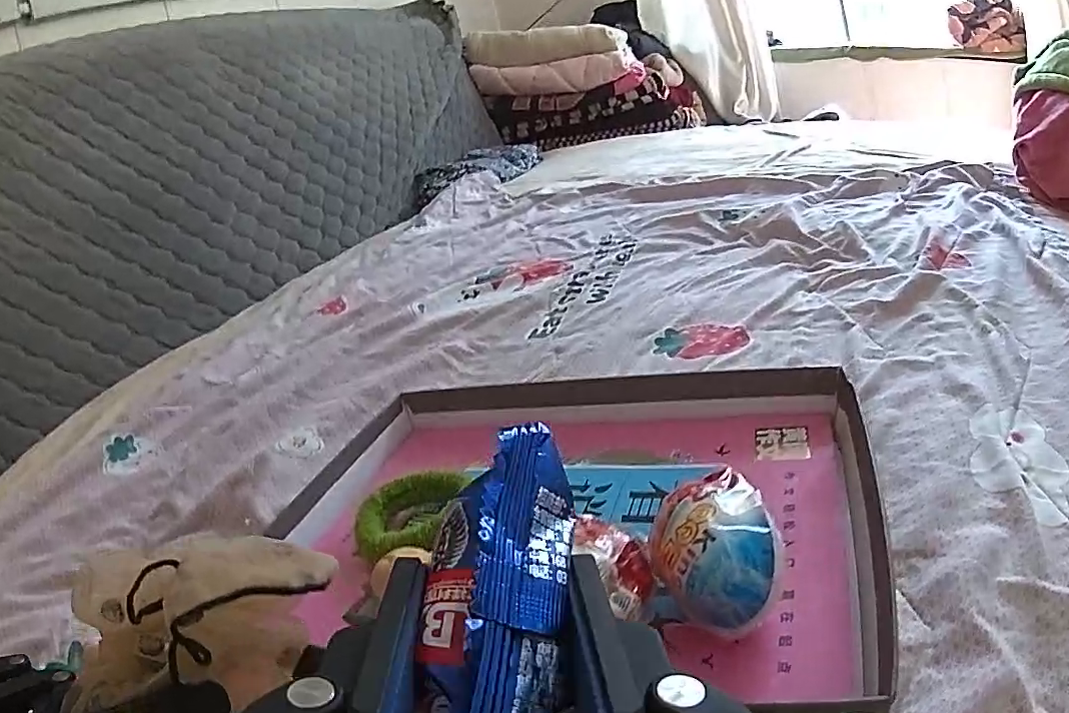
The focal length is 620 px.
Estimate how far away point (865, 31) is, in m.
2.36
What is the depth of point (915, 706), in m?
0.16
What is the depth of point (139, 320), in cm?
78.8
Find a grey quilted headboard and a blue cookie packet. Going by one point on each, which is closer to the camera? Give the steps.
Grey quilted headboard: at (72, 259), depth ≈ 69.2 cm
Blue cookie packet: at (494, 608), depth ≈ 10.3 cm
Depths: 10.3 < 69.2
Closer to the camera: blue cookie packet
